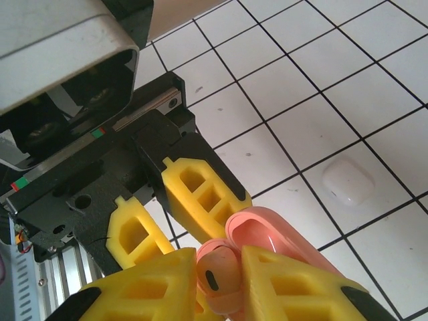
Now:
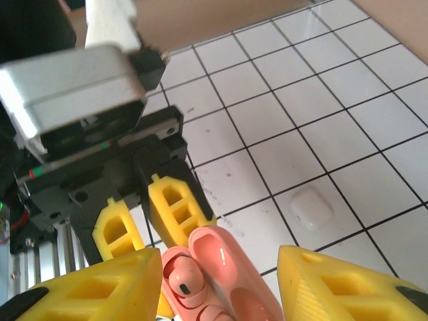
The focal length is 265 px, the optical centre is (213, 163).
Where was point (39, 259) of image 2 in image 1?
[63, 265]
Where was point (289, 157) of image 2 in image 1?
[315, 126]
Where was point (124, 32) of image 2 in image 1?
out of view
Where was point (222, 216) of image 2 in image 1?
hidden
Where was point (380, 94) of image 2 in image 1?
[417, 38]
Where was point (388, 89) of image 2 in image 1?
[426, 30]
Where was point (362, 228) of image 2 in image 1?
[411, 198]
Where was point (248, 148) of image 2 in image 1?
[267, 122]
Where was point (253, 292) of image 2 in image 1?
moved
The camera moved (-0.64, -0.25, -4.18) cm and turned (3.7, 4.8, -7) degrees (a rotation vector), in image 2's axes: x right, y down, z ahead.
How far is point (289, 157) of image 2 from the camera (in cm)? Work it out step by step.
Same point in image 1: (315, 126)
Lens distortion: small
Without the rotation = (315, 126) rotated by (-3.7, -4.8, 7) degrees = (292, 155)
Shift in x = 292 - 289 = 3 px, too small to triangulate
Depth by eye ≈ 45.1 cm
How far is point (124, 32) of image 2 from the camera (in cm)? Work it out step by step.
Same point in image 1: out of view, so can't triangulate
Depth by eye ≈ 10.3 cm
